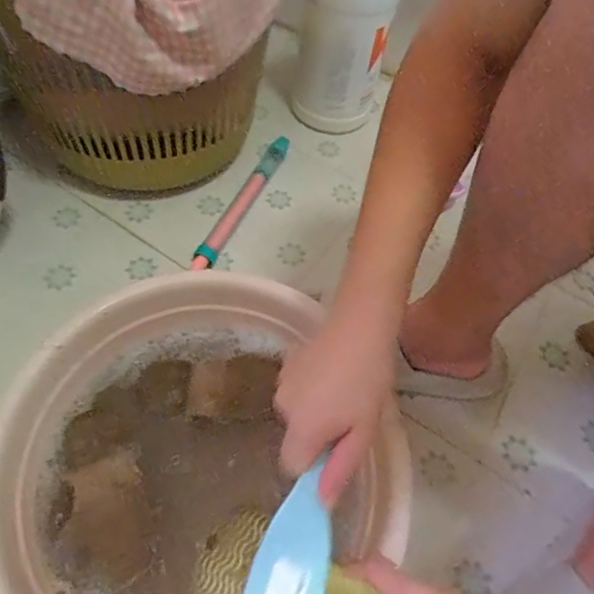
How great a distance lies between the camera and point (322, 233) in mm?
743

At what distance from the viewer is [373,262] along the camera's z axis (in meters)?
0.375

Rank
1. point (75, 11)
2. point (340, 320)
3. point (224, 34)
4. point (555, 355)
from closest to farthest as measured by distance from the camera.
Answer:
point (340, 320) < point (75, 11) < point (224, 34) < point (555, 355)

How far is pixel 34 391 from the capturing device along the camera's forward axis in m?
0.454

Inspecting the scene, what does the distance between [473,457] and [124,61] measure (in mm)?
577

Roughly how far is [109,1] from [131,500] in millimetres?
459

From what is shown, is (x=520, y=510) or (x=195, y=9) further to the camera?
(x=520, y=510)

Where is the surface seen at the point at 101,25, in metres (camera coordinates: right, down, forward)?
(-0.189, -0.263, 0.460)

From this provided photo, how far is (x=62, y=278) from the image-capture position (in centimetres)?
66.2

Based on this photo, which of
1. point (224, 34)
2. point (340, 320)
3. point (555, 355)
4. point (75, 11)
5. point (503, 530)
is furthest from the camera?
point (555, 355)

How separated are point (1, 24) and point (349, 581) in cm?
56.6

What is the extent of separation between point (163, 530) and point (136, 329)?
191 mm

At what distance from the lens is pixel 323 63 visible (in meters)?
0.774

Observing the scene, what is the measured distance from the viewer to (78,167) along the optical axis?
673 mm

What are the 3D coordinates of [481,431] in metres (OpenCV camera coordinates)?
(0.217, 0.156, 0.615)

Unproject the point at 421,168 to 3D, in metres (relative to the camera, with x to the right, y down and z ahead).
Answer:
(0.093, -0.098, 0.373)

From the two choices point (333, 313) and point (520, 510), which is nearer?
point (333, 313)

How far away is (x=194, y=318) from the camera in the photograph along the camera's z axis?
0.547 metres

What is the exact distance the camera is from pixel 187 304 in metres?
0.534

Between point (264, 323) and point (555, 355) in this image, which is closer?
point (264, 323)

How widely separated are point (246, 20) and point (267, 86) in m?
0.337

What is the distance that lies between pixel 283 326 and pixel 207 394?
0.345 feet

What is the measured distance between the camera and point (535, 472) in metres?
0.597
